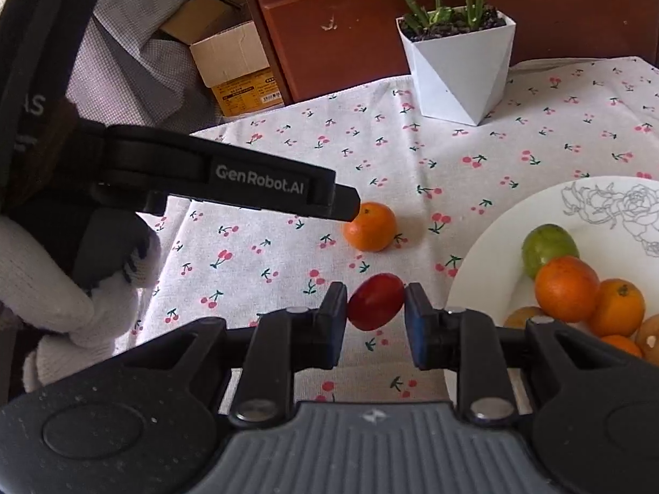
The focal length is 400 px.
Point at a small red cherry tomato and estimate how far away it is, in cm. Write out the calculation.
Pixel: (380, 296)
Edges: (353, 324), (399, 278)
Size in the image = √((399 - 353)² + (324 - 278)²) = 65 px
Real size ≈ 2.4 cm
Distance from the camera = focal length × real size / size in the image = 400 × 2.4 / 65 = 14.8 cm
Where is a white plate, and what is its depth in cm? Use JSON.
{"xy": [655, 235], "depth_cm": 19.9}
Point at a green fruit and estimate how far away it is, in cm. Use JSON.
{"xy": [547, 243], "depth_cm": 18.8}
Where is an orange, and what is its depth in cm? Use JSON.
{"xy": [566, 282], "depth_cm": 15.6}
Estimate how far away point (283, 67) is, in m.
0.40
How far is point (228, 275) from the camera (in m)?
0.26
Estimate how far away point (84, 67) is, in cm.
41.0
